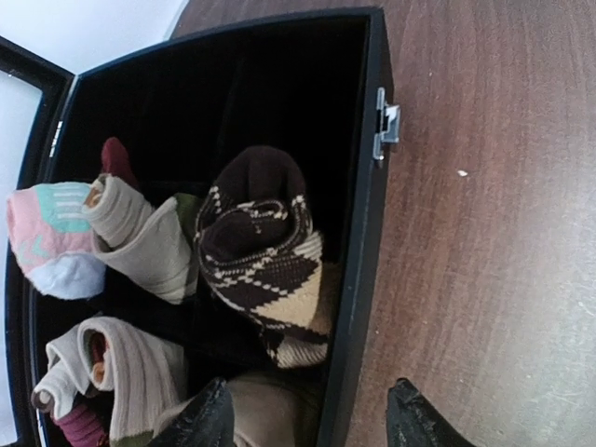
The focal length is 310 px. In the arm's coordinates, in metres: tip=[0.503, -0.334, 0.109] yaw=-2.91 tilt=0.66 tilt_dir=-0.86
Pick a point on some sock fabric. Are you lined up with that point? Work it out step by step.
Sock fabric: at (48, 228)
Spot straight below the gripper: (323, 381)
Gap right in the picture ~ -0.150 m
Gap up in the picture ~ 0.060 m
Picture right, in the arm's axes = (cos(yaw), sin(yaw)) = (cos(-2.91), sin(-2.91)) = (-0.973, -0.230)
Picture up, in the arm's axes = (-sin(yaw), cos(yaw)) = (0.230, -0.973)
Move = gap right * picture right + gap up * picture up = -0.150 * (-0.973, -0.230) + 0.060 * (0.230, -0.973) = (0.160, -0.024) m
New position = tip + move = (0.503, -0.334) + (0.160, -0.024) = (0.663, -0.358) m
Distance to move = sqrt(0.160**2 + (-0.024)**2) = 0.162 m
Lined up (within 0.02 m)? 0.162 >= 0.02, so no
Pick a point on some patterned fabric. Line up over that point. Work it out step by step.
Patterned fabric: at (259, 249)
Spot straight below the gripper: (323, 381)
Gap right in the picture ~ -0.023 m
Gap up in the picture ~ 0.050 m
Picture right, in the arm's axes = (cos(yaw), sin(yaw)) = (cos(-2.91), sin(-2.91)) = (-0.973, -0.230)
Picture up, in the arm's axes = (-sin(yaw), cos(yaw)) = (0.230, -0.973)
Move = gap right * picture right + gap up * picture up = -0.023 * (-0.973, -0.230) + 0.050 * (0.230, -0.973) = (0.034, -0.043) m
New position = tip + move = (0.503, -0.334) + (0.034, -0.043) = (0.537, -0.377) m
Distance to move = sqrt(0.034**2 + (-0.043)**2) = 0.055 m
Already lined up (within 0.02 m)? 0.055 >= 0.02, so no
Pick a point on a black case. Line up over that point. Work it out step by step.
Black case: at (296, 83)
Spot straight below the gripper: (323, 381)
Gap right in the picture ~ -0.025 m
Gap up in the picture ~ 0.147 m
Picture right, in the arm's axes = (cos(yaw), sin(yaw)) = (cos(-2.91), sin(-2.91)) = (-0.973, -0.230)
Picture up, in the arm's axes = (-sin(yaw), cos(yaw)) = (0.230, -0.973)
Move = gap right * picture right + gap up * picture up = -0.025 * (-0.973, -0.230) + 0.147 * (0.230, -0.973) = (0.058, -0.137) m
New position = tip + move = (0.503, -0.334) + (0.058, -0.137) = (0.561, -0.471) m
Distance to move = sqrt(0.058**2 + (-0.137)**2) = 0.149 m
Already lined up (within 0.02 m)? 0.149 >= 0.02, so no
